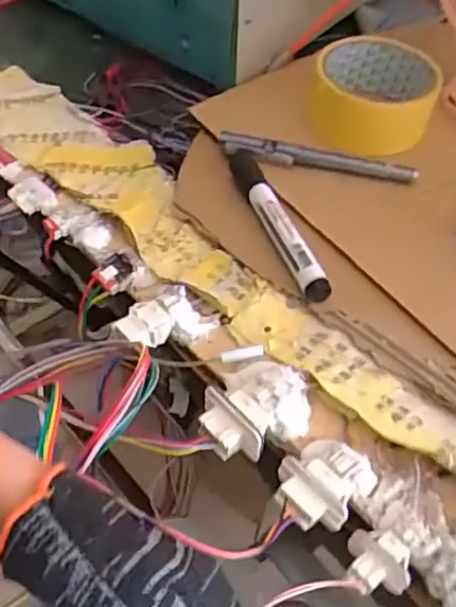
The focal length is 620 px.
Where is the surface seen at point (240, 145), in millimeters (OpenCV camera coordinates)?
(8, -112, 470)

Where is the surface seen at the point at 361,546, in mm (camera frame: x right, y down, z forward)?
(64, 117, 290)

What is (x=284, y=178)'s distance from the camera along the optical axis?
0.478 metres

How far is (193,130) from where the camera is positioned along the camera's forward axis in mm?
515

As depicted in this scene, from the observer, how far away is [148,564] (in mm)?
240

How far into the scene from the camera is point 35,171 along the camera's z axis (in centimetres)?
46.8

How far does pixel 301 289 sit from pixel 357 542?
159 millimetres

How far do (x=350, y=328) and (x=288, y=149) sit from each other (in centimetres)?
15.6

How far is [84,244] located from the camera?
42.3cm

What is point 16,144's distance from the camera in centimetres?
48.8

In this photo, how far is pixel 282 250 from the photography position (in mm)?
408

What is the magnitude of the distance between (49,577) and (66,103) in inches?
15.38

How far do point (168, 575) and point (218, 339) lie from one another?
0.163 meters

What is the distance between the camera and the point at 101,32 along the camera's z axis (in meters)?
0.612

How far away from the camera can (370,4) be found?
26.93 inches

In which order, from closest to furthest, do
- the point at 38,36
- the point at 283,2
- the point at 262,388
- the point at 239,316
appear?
the point at 262,388 → the point at 239,316 → the point at 283,2 → the point at 38,36

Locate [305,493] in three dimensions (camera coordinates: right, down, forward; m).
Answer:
(0.039, 0.093, 0.299)

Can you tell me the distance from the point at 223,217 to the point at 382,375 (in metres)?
0.156

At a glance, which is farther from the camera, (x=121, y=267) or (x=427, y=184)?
(x=427, y=184)

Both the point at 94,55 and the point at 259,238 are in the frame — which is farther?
the point at 94,55

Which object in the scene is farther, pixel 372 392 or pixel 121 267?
pixel 121 267

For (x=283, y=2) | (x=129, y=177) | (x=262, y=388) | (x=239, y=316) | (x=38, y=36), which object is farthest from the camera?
(x=38, y=36)

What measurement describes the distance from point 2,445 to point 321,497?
0.154 metres
